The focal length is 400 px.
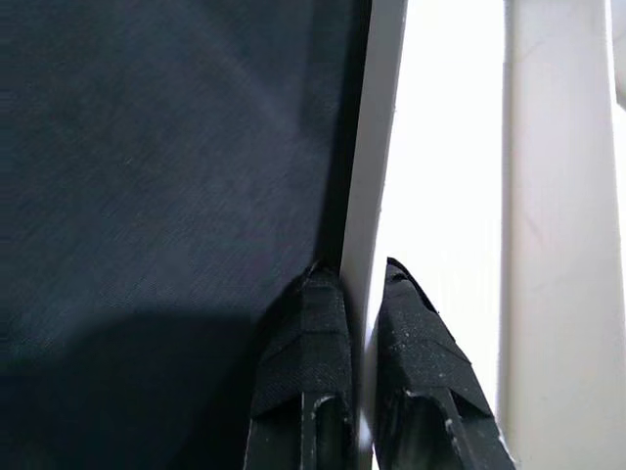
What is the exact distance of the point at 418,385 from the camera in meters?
0.061

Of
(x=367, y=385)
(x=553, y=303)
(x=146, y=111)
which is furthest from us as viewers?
(x=553, y=303)

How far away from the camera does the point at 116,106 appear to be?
95 mm

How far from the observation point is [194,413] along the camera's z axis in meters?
0.085

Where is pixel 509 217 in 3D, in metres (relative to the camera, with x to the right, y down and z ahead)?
(0.079, -0.006, 0.162)

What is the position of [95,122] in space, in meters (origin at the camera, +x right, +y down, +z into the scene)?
(-0.052, -0.026, 0.092)

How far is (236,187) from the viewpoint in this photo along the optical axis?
104 millimetres

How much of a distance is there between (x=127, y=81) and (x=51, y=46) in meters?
0.017

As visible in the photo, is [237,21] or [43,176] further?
[237,21]

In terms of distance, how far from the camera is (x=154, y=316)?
8.8cm

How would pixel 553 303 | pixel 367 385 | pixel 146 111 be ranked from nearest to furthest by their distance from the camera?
pixel 367 385 < pixel 146 111 < pixel 553 303

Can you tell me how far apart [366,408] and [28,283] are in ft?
0.232

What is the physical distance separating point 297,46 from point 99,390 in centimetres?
10.8

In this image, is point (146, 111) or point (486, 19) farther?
point (486, 19)

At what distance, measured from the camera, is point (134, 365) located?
85mm

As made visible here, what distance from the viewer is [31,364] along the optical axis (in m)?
0.077

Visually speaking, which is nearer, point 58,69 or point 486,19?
point 58,69

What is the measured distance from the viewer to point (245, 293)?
95 millimetres

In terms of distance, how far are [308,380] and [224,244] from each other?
0.048 metres

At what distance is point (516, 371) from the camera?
0.141m

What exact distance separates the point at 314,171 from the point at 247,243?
31mm

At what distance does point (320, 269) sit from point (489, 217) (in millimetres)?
92

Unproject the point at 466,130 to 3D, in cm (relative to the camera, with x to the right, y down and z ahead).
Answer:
(6.1, -4.1, 16.1)
